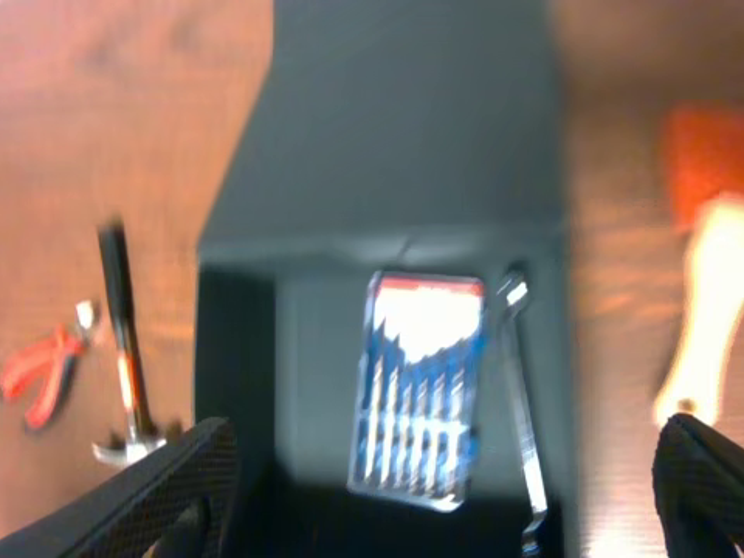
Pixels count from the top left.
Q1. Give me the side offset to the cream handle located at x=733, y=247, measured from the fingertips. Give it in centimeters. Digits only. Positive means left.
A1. -17.0

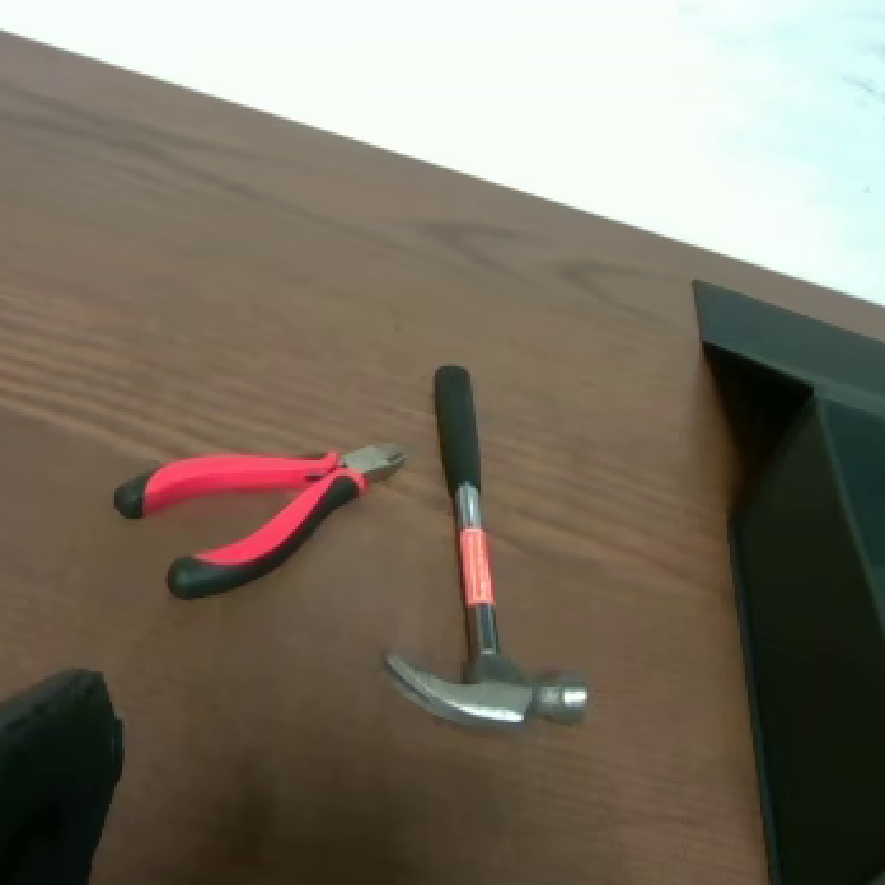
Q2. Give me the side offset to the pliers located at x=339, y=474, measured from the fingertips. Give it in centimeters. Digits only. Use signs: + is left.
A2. 7.0

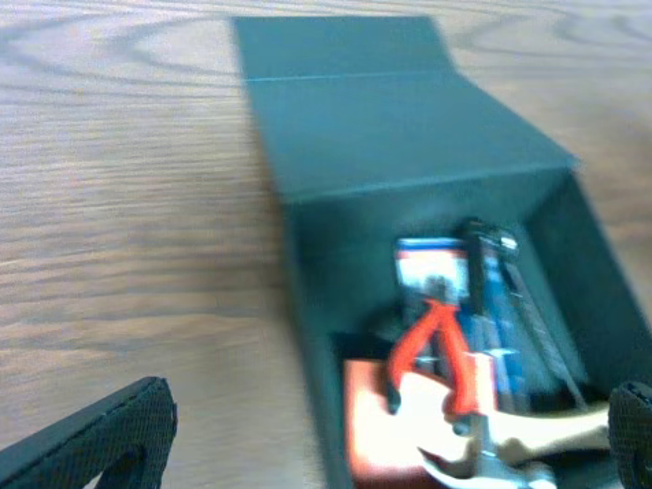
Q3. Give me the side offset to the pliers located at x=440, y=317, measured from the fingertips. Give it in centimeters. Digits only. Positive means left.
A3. -2.9

